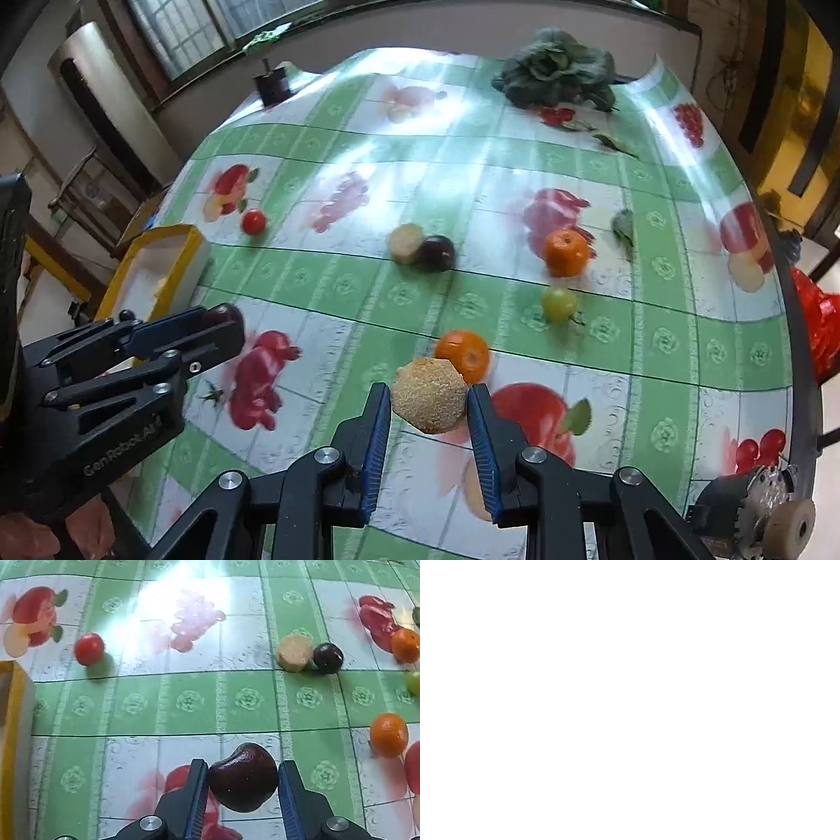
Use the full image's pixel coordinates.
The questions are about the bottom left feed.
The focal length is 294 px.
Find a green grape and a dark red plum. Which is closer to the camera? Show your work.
Green grape: at (419, 681), depth ≈ 24.2 cm
Dark red plum: at (244, 777), depth ≈ 11.0 cm
Comparison: 11.0 < 24.2
Answer: dark red plum
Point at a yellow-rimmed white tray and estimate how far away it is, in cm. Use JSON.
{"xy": [18, 722], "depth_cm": 19.0}
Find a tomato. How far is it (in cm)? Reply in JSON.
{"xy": [89, 648], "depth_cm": 24.1}
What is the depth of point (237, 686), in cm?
25.0
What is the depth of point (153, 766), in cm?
21.4
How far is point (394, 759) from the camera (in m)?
0.222
